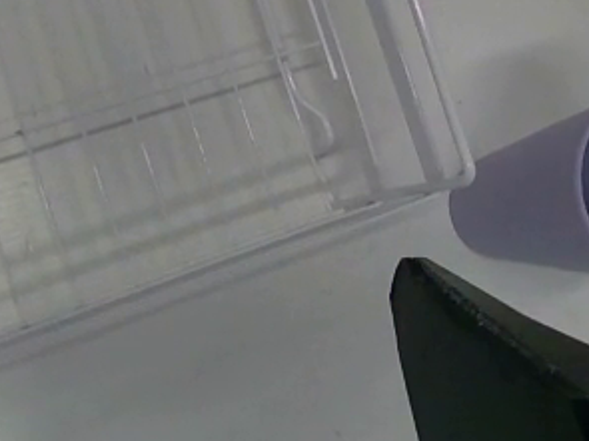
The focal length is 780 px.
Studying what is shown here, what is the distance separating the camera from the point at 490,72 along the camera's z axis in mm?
487

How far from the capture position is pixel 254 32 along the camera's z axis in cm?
43.9

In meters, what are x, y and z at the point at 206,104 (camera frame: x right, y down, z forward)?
(-0.049, -0.064, 0.426)

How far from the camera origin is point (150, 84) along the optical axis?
0.416m

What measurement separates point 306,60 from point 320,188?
0.074 m

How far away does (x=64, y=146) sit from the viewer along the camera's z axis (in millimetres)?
399

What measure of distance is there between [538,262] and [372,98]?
0.420 ft

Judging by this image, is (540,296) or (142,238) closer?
(142,238)

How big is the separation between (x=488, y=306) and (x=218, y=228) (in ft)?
1.024

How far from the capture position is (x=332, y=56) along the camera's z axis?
0.453 meters

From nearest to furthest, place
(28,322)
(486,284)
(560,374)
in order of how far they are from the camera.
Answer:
(560,374) < (28,322) < (486,284)

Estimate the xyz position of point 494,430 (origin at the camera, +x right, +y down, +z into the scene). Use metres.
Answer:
(0.025, 0.027, 0.105)

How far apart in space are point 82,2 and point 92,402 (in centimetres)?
21.1

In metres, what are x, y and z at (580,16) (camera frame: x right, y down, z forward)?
(0.180, -0.130, 0.512)

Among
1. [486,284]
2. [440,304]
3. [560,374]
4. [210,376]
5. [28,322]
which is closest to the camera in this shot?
[560,374]

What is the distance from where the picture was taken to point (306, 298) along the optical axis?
438mm

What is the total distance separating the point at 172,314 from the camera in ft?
1.354

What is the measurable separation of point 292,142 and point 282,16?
0.073 meters

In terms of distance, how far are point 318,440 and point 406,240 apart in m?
0.122

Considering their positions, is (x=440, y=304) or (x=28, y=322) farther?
(x=28, y=322)

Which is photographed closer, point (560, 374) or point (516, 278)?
point (560, 374)

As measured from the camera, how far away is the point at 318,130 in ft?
1.468

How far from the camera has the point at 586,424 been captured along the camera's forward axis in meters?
0.081
